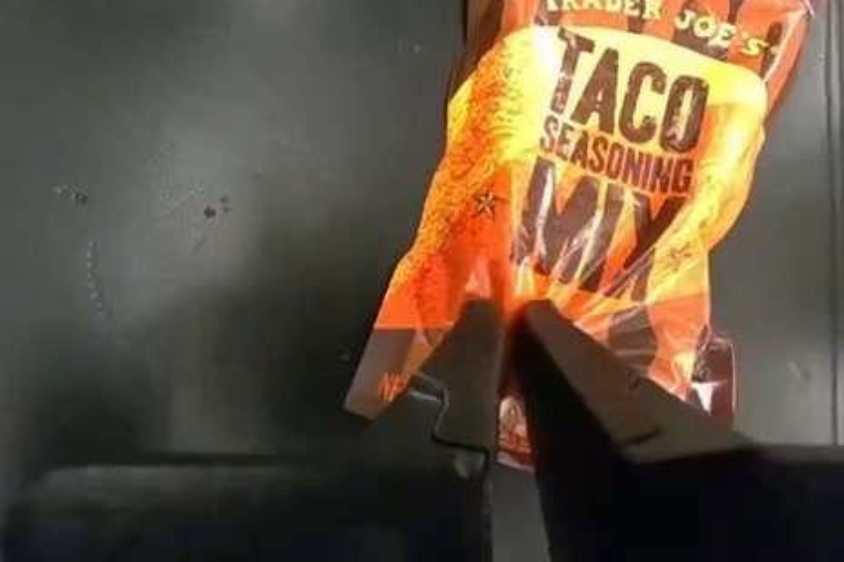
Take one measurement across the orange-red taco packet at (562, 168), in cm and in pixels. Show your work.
Physical span ≈ 6.2 cm
Edges: (445, 143), (740, 208)
Apparent span = sqrt((740 - 445)^2 + (208 - 143)^2) = 302 px
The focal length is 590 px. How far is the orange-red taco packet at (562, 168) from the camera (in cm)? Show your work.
Depth = focal length * physical span / apparent span = 590 * 6.2 / 302 = 12.1 cm
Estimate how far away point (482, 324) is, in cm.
9.4
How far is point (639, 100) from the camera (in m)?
0.120
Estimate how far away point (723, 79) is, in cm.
12.3
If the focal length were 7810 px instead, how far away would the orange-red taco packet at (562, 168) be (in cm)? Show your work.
Depth = focal length * physical span / apparent span = 7810 * 6.2 / 302 = 160.3 cm
